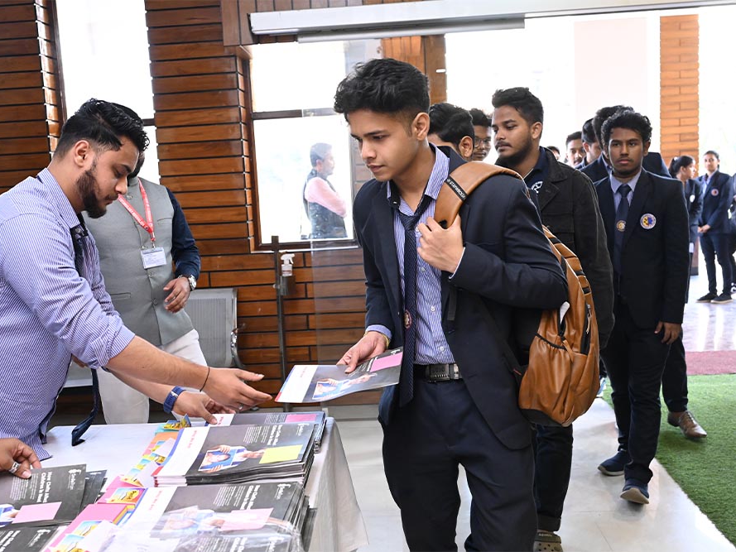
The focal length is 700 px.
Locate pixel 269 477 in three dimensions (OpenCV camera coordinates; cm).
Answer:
(-22, 44, 154)

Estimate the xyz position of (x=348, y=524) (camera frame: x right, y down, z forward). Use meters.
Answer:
(-0.05, 0.68, 1.92)

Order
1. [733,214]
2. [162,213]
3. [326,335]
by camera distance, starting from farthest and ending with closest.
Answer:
[733,214] > [326,335] > [162,213]

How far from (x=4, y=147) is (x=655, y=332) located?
167 inches

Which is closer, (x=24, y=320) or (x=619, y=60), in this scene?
(x=24, y=320)

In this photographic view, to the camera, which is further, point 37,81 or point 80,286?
point 37,81

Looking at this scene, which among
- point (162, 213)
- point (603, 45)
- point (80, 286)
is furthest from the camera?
point (603, 45)

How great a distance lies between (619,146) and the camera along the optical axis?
3.28 metres

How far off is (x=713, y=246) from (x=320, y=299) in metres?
6.42

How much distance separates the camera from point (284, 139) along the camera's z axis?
4926 mm

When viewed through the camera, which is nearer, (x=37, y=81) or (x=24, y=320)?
(x=24, y=320)

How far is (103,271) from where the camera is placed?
3030 mm

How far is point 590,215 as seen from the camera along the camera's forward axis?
2.70m

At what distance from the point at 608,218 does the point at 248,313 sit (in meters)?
2.51

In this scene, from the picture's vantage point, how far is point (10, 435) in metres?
1.71

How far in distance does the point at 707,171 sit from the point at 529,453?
28.4 ft

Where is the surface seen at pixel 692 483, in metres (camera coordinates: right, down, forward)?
(1.54, 0.98, 3.35)

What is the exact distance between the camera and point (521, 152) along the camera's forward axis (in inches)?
111

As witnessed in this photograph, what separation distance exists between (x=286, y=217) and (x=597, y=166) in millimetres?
2132

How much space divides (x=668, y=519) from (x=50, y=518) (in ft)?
8.43

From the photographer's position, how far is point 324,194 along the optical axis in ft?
14.5

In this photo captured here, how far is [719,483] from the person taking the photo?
3.33 m

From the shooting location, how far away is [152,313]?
3107 mm
